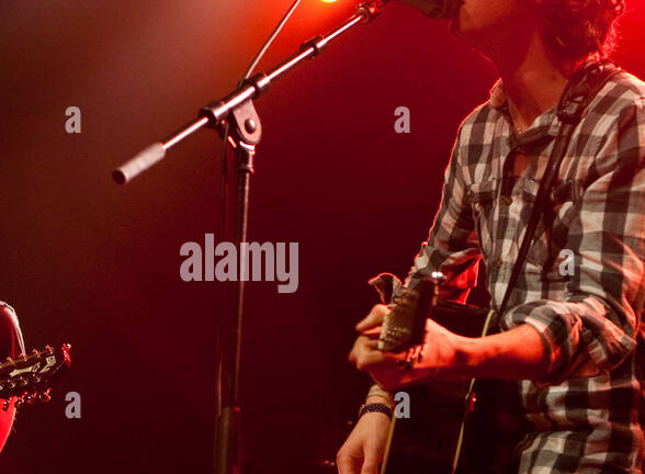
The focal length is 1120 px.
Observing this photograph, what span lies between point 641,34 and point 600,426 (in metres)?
4.16

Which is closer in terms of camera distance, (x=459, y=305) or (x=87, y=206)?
(x=459, y=305)

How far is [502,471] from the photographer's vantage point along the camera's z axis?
2.25m

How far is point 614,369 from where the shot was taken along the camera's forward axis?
2.24 m

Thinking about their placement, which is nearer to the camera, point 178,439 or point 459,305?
point 459,305

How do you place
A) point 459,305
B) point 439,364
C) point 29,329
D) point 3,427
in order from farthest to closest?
point 29,329, point 3,427, point 459,305, point 439,364

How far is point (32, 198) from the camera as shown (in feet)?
19.7

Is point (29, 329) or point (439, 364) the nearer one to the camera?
point (439, 364)

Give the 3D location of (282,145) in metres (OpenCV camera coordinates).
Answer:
(-0.23, -0.52, 6.43)

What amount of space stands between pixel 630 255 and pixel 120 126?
14.2ft

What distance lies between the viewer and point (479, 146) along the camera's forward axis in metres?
2.75

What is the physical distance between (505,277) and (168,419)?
405cm

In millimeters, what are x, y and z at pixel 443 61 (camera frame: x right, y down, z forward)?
(662, -960, 6355)

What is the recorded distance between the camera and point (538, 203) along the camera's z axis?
2.42m

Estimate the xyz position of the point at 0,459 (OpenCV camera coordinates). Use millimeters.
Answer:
(-1710, 1178, 5814)

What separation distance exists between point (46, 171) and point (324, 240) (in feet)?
5.33

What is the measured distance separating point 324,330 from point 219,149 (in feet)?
3.99

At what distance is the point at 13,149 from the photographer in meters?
5.97

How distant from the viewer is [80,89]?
239 inches

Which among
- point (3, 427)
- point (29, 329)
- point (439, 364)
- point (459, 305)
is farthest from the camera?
point (29, 329)

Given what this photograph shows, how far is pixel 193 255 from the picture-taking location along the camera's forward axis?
20.4 feet

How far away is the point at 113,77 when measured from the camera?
6.12 m

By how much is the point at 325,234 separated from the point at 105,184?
1.29 metres
